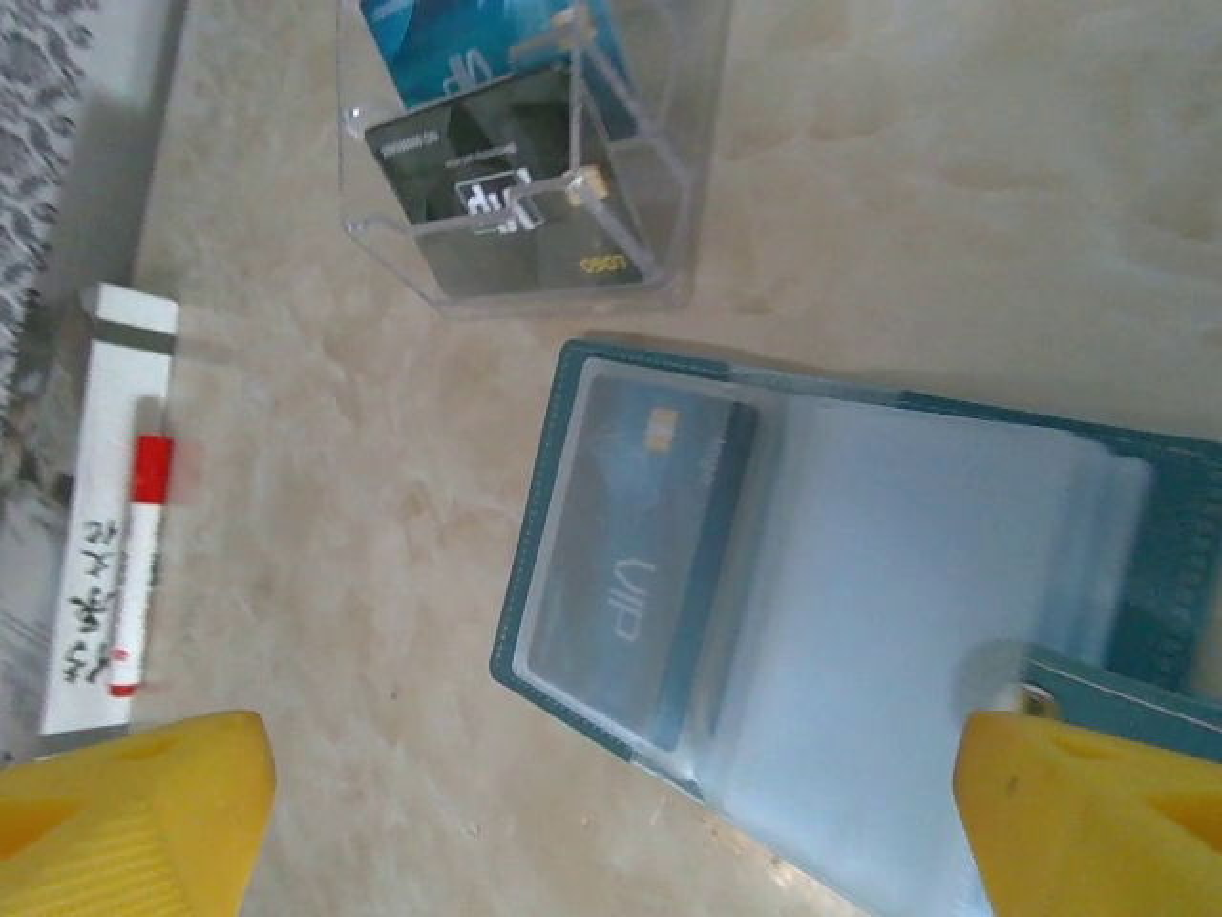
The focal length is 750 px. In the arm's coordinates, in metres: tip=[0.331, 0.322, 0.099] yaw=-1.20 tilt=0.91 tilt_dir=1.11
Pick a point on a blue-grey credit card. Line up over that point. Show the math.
Blue-grey credit card: at (659, 457)
Spot straight below the gripper: (861, 691)
Error right in the picture ≈ -0.050 m
Error up in the picture ≈ 0.055 m
Picture right, in the arm's axes = (cos(yaw), sin(yaw)) = (cos(-1.20), sin(-1.20)) = (0.362, -0.932)
Picture up, in the arm's axes = (-sin(yaw), cos(yaw)) = (0.932, 0.362)
Move = error right × picture right + error up × picture up = -0.050 × (0.362, -0.932) + 0.055 × (0.932, 0.362) = (0.033, 0.067) m
Target = tip + move = (0.331, 0.322) + (0.033, 0.067) = (0.364, 0.389) m
Length of the move = √(0.033² + 0.067²) = 0.075 m
Lined up before moving (within 0.02 m)? 0.075 ≥ 0.02, so no
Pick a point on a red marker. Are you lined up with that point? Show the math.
Red marker: at (155, 449)
Spot straight below the gripper: (861, 691)
Error right in the picture ≈ -0.397 m
Error up in the picture ≈ 0.103 m
Picture right, in the arm's axes = (cos(yaw), sin(yaw)) = (cos(-1.20), sin(-1.20)) = (0.362, -0.932)
Picture up, in the arm's axes = (-sin(yaw), cos(yaw)) = (0.932, 0.362)
Move = error right × picture right + error up × picture up = -0.397 × (0.362, -0.932) + 0.103 × (0.932, 0.362) = (-0.048, 0.407) m
Target = tip + move = (0.331, 0.322) + (-0.048, 0.407) = (0.283, 0.729) m
Length of the move = √((-0.048)² + 0.407²) = 0.410 m
Lined up (within 0.02 m)? 0.410 ≥ 0.02, so no
